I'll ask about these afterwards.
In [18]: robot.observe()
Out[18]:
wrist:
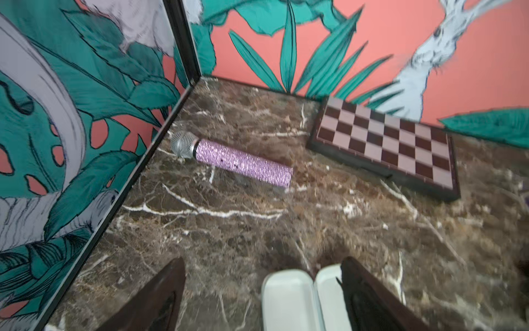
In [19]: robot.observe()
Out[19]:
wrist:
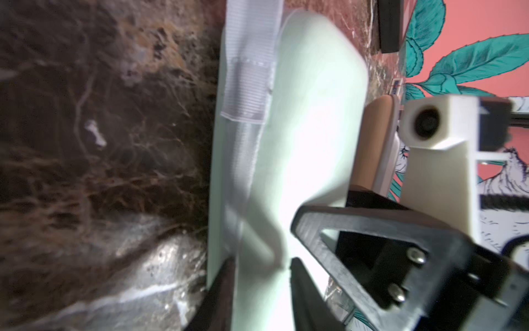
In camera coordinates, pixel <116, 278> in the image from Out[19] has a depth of 8.0 centimetres.
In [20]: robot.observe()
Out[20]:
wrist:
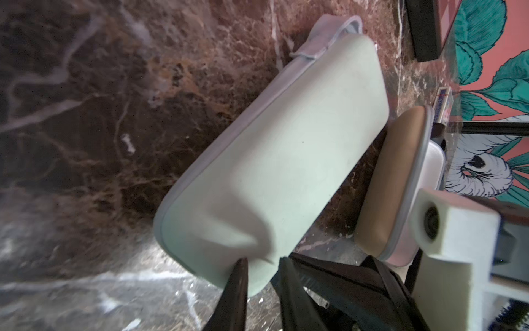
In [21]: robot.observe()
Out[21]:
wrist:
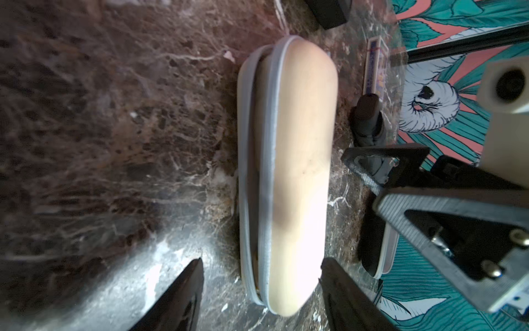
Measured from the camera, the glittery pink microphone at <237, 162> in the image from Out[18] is 34.0 centimetres away.
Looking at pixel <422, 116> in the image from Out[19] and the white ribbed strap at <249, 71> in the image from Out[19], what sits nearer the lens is the white ribbed strap at <249, 71> in the image from Out[19].
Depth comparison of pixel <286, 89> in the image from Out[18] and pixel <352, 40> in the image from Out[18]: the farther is pixel <286, 89> in the image from Out[18].
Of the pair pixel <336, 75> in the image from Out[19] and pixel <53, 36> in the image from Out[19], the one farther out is pixel <336, 75> in the image from Out[19].
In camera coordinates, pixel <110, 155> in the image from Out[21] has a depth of 8.7 centimetres.
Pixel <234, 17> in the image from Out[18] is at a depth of 40.3 centimetres.
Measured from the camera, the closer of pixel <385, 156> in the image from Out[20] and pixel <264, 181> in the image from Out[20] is pixel <264, 181> in the image from Out[20].
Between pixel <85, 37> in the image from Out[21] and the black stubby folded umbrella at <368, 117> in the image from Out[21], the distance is 28.9 centimetres.
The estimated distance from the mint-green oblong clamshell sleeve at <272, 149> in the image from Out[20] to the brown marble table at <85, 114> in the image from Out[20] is 7.8 centimetres.
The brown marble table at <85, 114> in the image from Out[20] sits 7.6 centimetres from the camera.
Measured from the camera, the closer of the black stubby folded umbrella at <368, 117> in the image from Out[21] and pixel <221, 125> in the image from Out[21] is pixel <221, 125> in the image from Out[21].
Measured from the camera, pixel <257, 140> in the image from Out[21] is 11.3 centimetres away.
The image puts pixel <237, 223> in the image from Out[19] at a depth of 8.5 centimetres.
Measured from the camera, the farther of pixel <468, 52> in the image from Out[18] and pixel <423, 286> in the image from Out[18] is pixel <468, 52> in the image from Out[18].
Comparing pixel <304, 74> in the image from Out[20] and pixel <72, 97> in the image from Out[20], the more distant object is pixel <304, 74> in the image from Out[20].
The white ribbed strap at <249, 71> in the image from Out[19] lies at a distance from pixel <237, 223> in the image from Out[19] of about 6.2 centimetres.
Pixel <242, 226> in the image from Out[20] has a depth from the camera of 8.5 centimetres.
